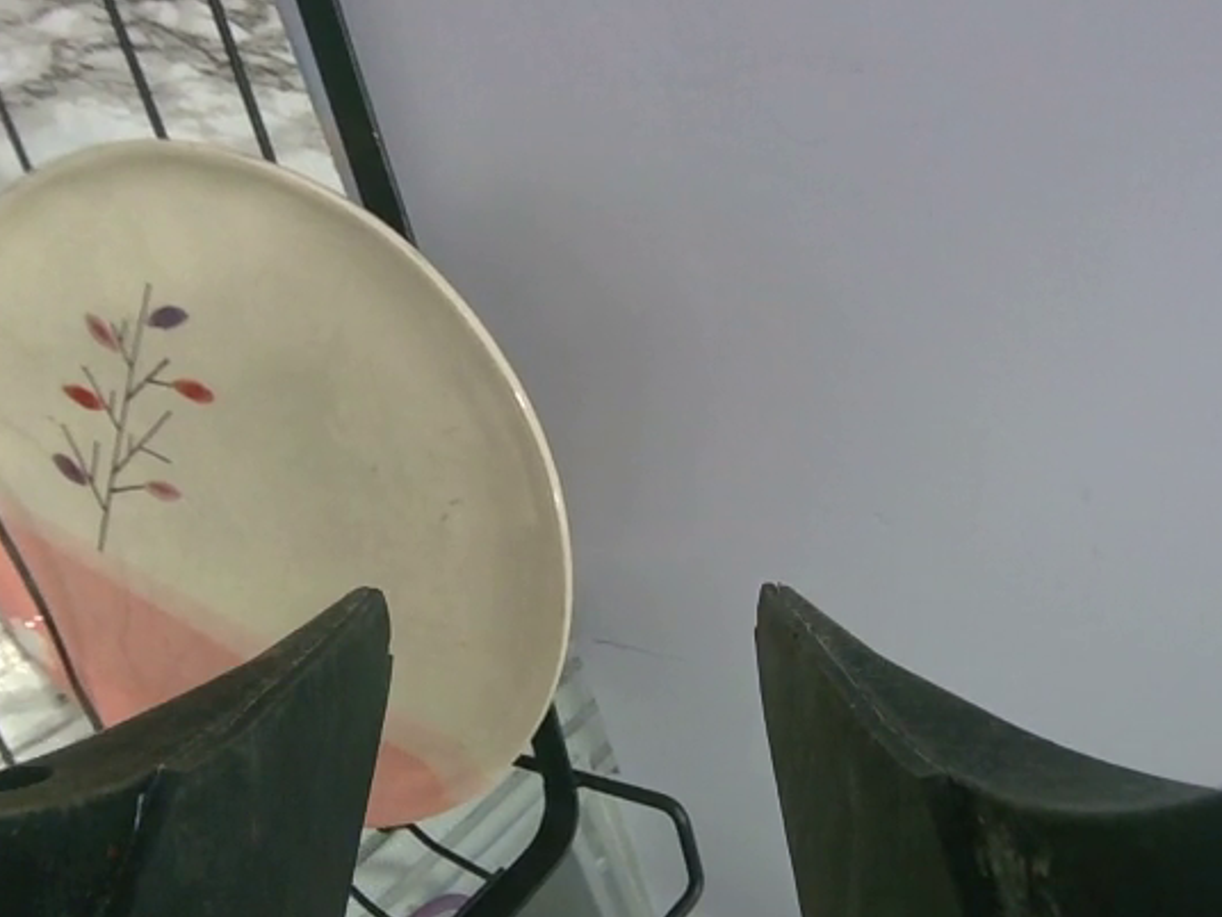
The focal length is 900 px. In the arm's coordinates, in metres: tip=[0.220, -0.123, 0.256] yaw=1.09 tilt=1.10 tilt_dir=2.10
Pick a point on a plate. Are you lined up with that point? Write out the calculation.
Plate: pixel (226, 409)
Where the gripper would land if it went straight down: (181, 553)
Offset right in the picture ≈ 0.002 m
Offset up in the picture ≈ 0.042 m
Picture right, in the arm's axes = (cos(yaw), sin(yaw)) = (cos(1.09), sin(1.09)) = (0.462, 0.887)
Picture up, in the arm's axes = (-sin(yaw), cos(yaw)) = (-0.887, 0.462)
Move = offset right × picture right + offset up × picture up = 0.002 × (0.462, 0.887) + 0.042 × (-0.887, 0.462) = (-0.036, 0.021) m
New position = tip + move = (0.220, -0.123) + (-0.036, 0.021) = (0.184, -0.102) m
Distance to move = √((-0.036)² + 0.021²) = 0.042 m
Lined up (within 0.02 m)? 0.042 ≥ 0.02, so no
